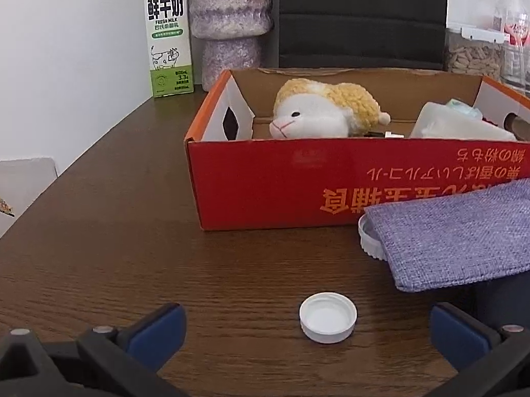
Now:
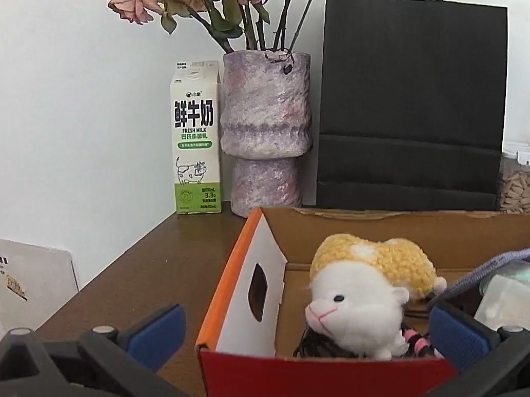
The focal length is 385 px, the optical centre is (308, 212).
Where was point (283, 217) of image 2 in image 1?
[249, 77]
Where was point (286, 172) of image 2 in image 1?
[250, 50]
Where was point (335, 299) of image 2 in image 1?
[293, 115]
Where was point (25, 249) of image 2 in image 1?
[9, 165]
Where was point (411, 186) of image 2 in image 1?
[364, 56]
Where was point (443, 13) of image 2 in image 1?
out of view
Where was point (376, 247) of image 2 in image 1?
[328, 86]
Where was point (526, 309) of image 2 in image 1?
[453, 126]
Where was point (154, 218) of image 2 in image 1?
[131, 110]
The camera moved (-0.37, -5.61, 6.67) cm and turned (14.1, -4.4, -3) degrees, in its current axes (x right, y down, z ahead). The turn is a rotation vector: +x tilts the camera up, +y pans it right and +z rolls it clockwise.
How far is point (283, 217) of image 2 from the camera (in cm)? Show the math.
In image 1: (249, 77)
Lens distortion: too large to triangulate
Depth by eye ≈ 38.5 cm
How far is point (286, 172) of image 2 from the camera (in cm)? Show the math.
In image 1: (250, 50)
Lens distortion: too large to triangulate
Depth by eye ≈ 53.9 cm
